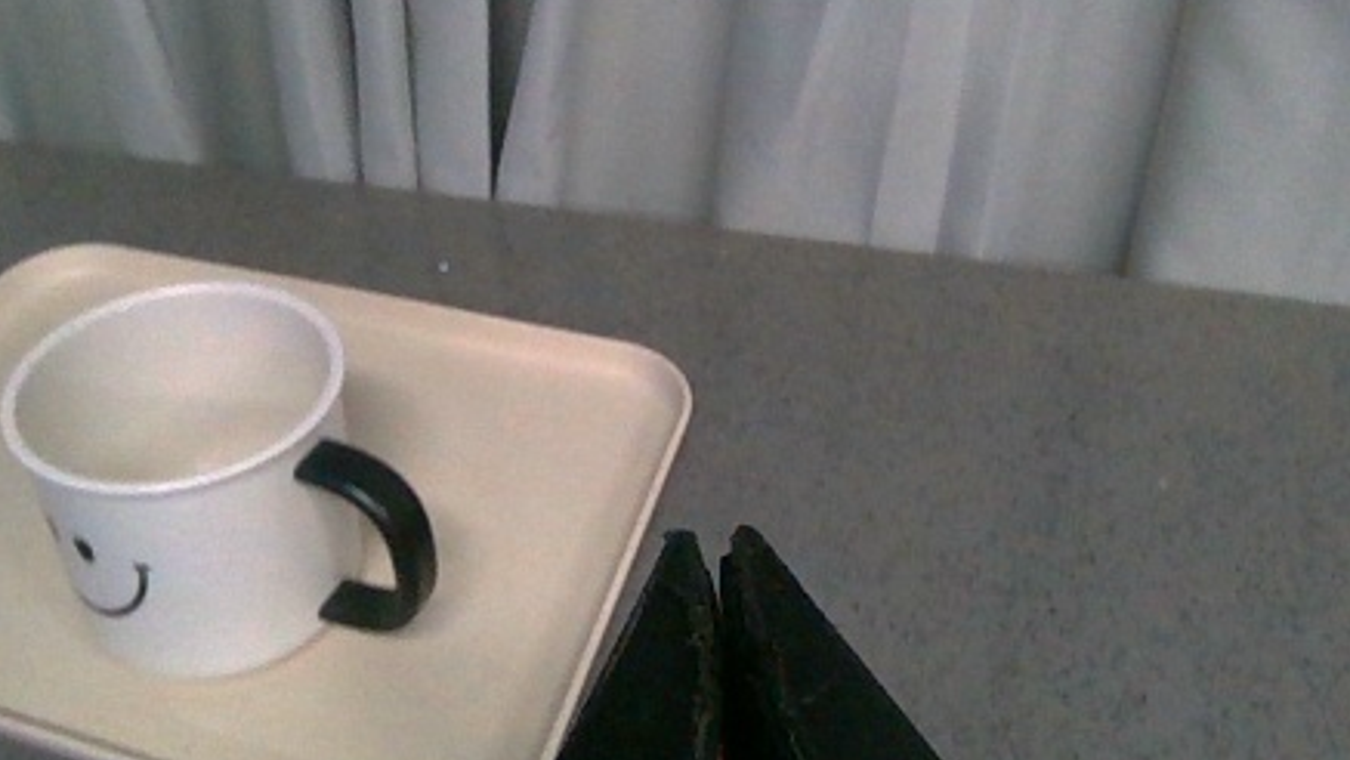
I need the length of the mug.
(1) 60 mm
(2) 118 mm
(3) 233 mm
(2)
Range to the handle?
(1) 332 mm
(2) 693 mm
(1)
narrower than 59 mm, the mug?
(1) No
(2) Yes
(1)
